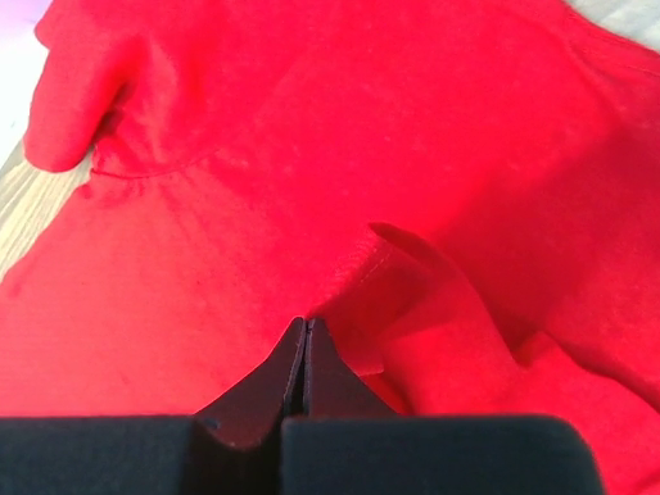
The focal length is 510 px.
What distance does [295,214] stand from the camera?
23.6 cm

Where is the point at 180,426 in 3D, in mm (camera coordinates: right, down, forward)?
(-11, 13, 36)

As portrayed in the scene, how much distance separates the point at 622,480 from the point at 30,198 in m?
0.38

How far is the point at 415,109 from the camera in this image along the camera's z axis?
198 millimetres

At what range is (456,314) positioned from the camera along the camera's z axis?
19.6 centimetres

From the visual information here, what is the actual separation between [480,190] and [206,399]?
0.20m

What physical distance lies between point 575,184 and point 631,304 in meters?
0.05

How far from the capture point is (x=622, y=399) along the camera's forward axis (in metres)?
0.18

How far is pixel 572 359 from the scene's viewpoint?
186 mm

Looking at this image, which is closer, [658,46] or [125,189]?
[658,46]

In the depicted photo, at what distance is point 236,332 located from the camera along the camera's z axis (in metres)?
0.27

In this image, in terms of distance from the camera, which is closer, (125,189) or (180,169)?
(180,169)

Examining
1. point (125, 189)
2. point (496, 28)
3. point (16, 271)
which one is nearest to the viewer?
point (496, 28)

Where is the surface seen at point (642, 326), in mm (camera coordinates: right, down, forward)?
(109, 28, 174)

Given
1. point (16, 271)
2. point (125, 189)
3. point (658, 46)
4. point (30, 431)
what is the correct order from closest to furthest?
point (30, 431), point (658, 46), point (125, 189), point (16, 271)

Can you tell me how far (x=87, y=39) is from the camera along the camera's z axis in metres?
0.24

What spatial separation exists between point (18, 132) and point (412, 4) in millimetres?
280

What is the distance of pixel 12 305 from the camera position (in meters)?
0.39

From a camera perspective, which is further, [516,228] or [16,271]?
[16,271]

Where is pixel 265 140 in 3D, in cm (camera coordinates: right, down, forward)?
(-3.0, -5.0, 23.6)

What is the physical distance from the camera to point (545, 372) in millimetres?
191

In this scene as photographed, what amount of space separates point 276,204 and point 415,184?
0.229 ft

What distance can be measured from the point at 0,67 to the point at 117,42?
121mm
